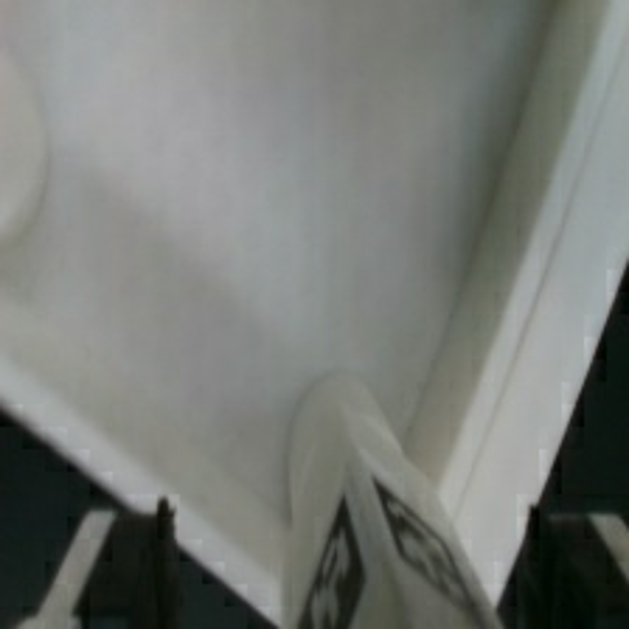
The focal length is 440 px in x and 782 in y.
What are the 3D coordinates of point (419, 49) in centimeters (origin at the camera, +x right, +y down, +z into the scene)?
(3.1, -4.4, 13.5)

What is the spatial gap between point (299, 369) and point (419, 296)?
41 mm

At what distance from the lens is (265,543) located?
13.0 cm

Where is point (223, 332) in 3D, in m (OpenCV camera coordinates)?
(-0.030, 0.004, 0.137)

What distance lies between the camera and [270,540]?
0.440ft

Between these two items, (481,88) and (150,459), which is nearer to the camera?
(150,459)

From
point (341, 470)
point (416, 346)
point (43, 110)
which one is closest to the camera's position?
point (341, 470)

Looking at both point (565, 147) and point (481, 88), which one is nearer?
point (565, 147)

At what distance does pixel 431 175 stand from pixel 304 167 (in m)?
0.040

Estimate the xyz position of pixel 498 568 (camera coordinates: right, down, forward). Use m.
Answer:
(0.052, 0.042, 0.128)

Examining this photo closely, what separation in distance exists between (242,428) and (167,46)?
0.068m

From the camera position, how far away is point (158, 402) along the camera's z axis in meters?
0.137

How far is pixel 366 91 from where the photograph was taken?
0.440 feet

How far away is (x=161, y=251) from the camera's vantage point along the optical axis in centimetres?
13.2

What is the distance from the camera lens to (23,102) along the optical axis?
12.2 centimetres

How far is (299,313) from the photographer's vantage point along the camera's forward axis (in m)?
0.140

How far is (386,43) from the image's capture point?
133 millimetres

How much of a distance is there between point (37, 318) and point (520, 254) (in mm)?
136

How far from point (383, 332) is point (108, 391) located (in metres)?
0.083

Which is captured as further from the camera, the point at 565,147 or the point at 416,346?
the point at 416,346

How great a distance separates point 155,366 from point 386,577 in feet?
0.292

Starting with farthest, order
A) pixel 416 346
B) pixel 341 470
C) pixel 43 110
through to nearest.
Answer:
pixel 416 346 → pixel 43 110 → pixel 341 470

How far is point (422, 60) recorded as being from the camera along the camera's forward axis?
0.135 meters
